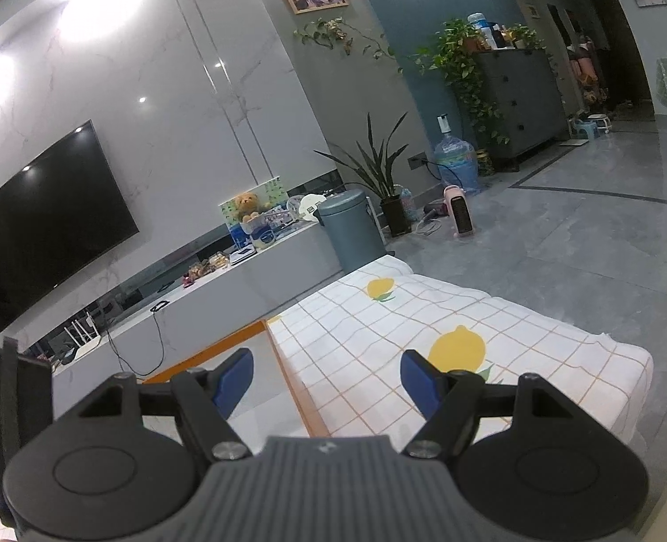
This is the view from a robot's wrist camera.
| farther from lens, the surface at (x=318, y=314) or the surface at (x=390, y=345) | the surface at (x=318, y=314) |
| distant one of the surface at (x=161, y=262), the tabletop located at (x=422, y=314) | the surface at (x=161, y=262) |
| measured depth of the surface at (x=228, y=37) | 1.5 m |
